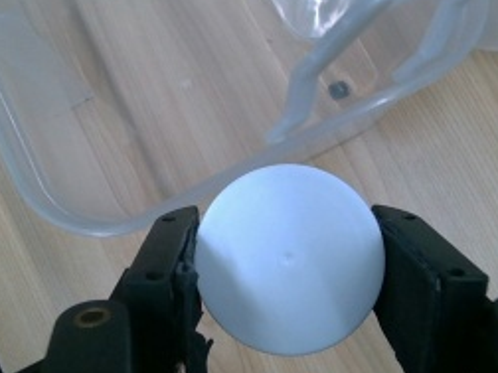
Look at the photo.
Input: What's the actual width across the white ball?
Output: Approx. 3.5 cm.
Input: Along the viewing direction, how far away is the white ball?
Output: Approx. 7.9 cm.
